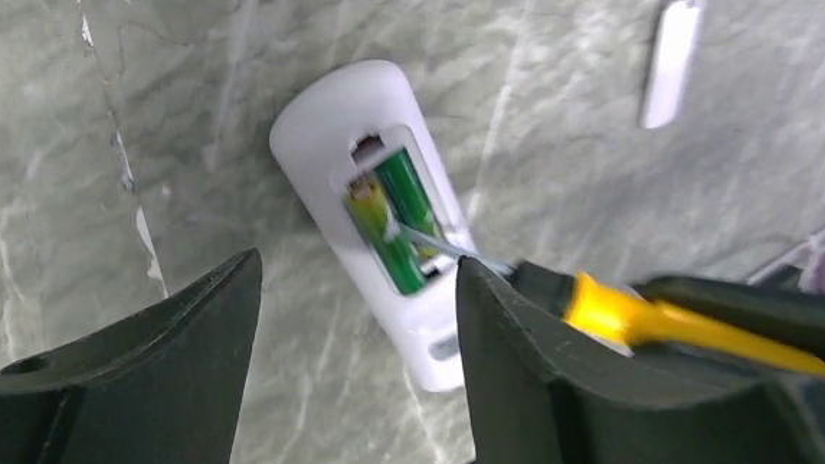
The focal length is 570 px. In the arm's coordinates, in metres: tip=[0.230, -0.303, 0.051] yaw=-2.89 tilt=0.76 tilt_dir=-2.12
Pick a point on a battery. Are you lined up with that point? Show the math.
Battery: at (367, 202)
Where the gripper would land if lowered straight down: (289, 214)
Offset right in the image ≈ 0.016 m
Offset up in the image ≈ 0.007 m
Image right, in the arm's axes = (cos(yaw), sin(yaw)) = (cos(-2.89), sin(-2.89)) = (-0.969, -0.249)
Image up, in the arm's axes = (-sin(yaw), cos(yaw)) = (0.249, -0.969)
Move = offset right * image right + offset up * image up = 0.016 * (-0.969, -0.249) + 0.007 * (0.249, -0.969) = (-0.014, -0.011) m
Goal = tip + move = (0.230, -0.303) + (-0.014, -0.011) = (0.216, -0.314) m
Length of the move = sqrt((-0.014)^2 + (-0.011)^2) = 0.018 m
Lined up (within 0.02 m)? 0.018 < 0.02, so yes
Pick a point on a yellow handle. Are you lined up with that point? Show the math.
Yellow handle: at (627, 319)
Where the gripper would land if lowered straight down: (289, 214)
Offset right in the image ≈ 0.069 m
Offset up in the image ≈ -0.021 m
Image right, in the arm's axes = (cos(yaw), sin(yaw)) = (cos(-2.89), sin(-2.89)) = (-0.969, -0.249)
Image up, in the arm's axes = (-sin(yaw), cos(yaw)) = (0.249, -0.969)
Move = offset right * image right + offset up * image up = 0.069 * (-0.969, -0.249) + (-0.021) * (0.249, -0.969) = (-0.072, 0.003) m
Goal = tip + move = (0.230, -0.303) + (-0.072, 0.003) = (0.158, -0.300) m
Length of the move = sqrt((-0.072)^2 + 0.003^2) = 0.072 m
Lined up (within 0.02 m)? 0.072 >= 0.02, so no
